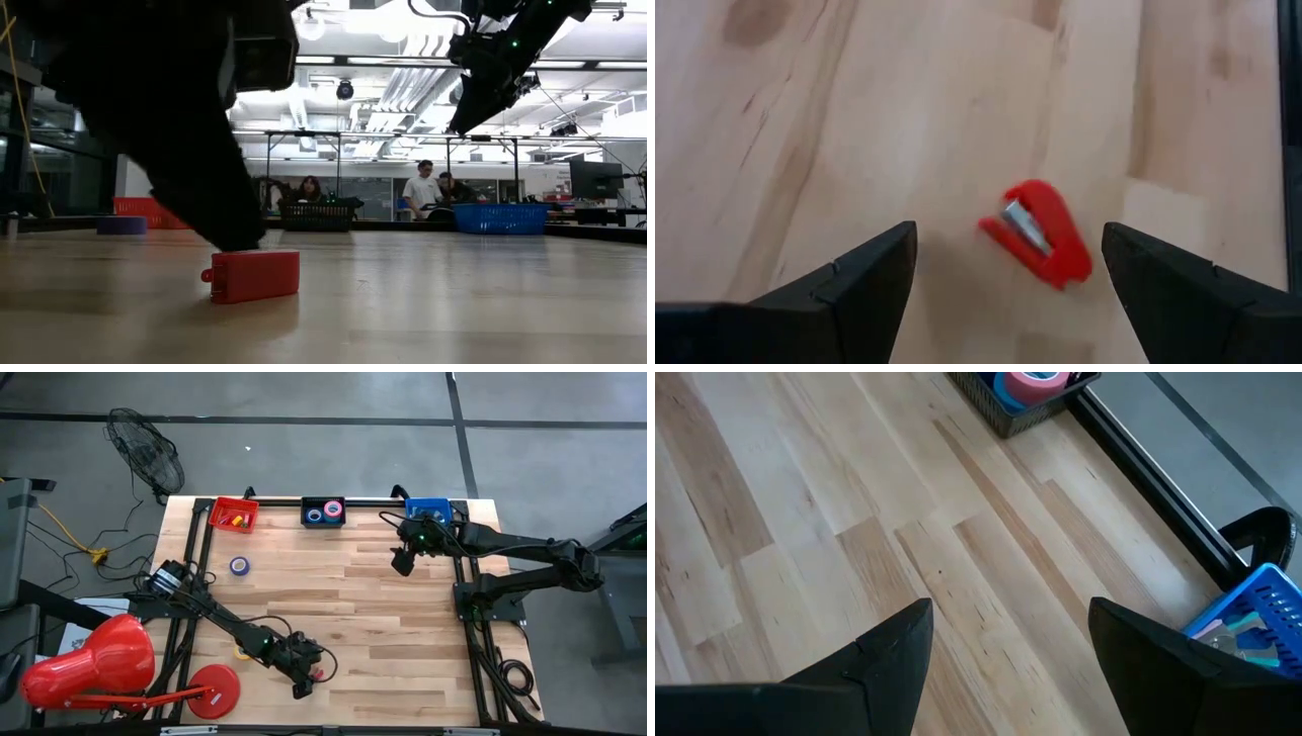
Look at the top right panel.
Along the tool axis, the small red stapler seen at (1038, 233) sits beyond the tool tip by 7 mm.
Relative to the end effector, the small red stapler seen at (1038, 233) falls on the right.
